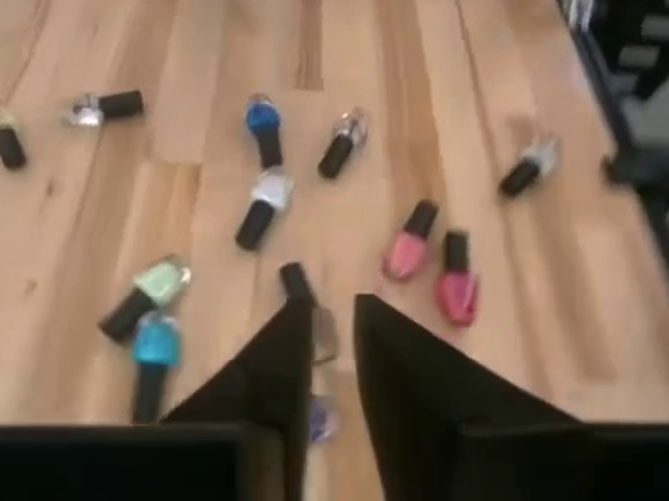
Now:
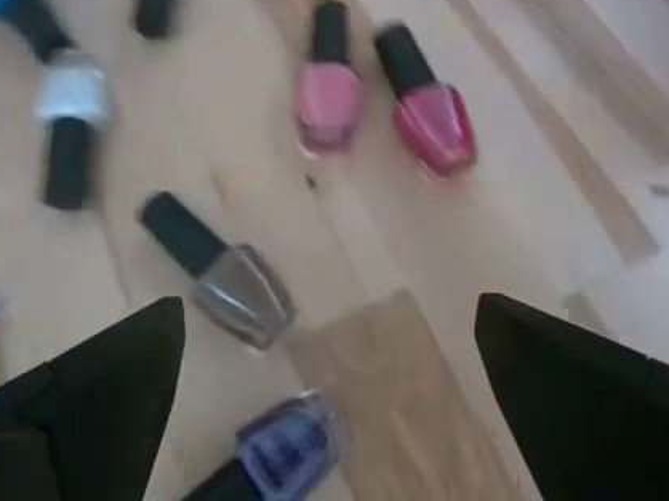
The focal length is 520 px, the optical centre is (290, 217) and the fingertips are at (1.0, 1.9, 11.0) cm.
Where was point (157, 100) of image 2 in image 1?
[313, 212]
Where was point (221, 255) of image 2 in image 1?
[314, 309]
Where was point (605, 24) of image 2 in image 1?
[594, 286]
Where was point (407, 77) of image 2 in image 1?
[454, 263]
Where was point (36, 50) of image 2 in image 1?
[262, 158]
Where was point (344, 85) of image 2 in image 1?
[417, 252]
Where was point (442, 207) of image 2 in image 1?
[443, 340]
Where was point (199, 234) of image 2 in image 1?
[306, 293]
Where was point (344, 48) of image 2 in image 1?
[427, 232]
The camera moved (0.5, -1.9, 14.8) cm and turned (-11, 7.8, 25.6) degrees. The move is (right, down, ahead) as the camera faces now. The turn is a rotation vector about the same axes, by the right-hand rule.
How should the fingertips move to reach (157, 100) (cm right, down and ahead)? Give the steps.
Match in image 1: (313, 212)
Lens distortion: small
Corrected for the turn = (313, 212) rotated by (11, -7.8, -25.6) degrees = (217, 120)
Parallax in x = 217 - 157 = 60 px
Pixels from centre = 217 - 290 = -73 px
Depth = (focal length × move right - pixels from centre × move ahead) / parallax = (520 × 0.5 - (-73) × 14.8) / 60 = (260 - (-1080.4)) / 60 = 1340.4 / 60 = 22.3 cm
Right of the camera = (x - centre x) × depth / focal length = (157 - 290) × 22.3 / 520 = -5.7 cm
Down from the camera = (y - centre y) × depth / focal length = (100 - 217) × 22.3 / 520 = -5.0 cm
From the fingertips = (right, down, depth) - fingertips = (-5.7, -5.0, 22.3) - (1.0, 1.9, 11.0) = (-6.7, -6.9, 11.3) cm
Between the fingers? no
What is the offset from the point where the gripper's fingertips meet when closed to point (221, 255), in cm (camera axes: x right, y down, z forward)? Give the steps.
Match in image 1: (314, 309)
Lens distortion: small
Corrected for the turn = (314, 309) rotated by (11, -7.8, -25.6) degrees = (260, 208)
Parallax in y = 208 - 255 = -47 px
Pixels from centre = 208 - 217 = -9 px
Depth = (focal length × move down - pixels from centre × move ahead) / parallax = (520 × (-1.9) - (-9) × 14.8) / (-47) = (-988 - (-133.2)) / (-47) = -854.8 / (-47) = 18.2 cm
Right of the camera = (x - centre x) × depth / focal length = (221 - 290) × 18.2 / 520 = -2.4 cm
Down from the camera = (y - centre y) × depth / focal length = (255 - 217) × 18.2 / 520 = 1.3 cm
From the fingertips = (right, down, depth) - fingertips = (-2.4, 1.3, 18.2) - (1.0, 1.9, 11.0) = (-3.4, -0.6, 7.2) cm
Between the fingers? no
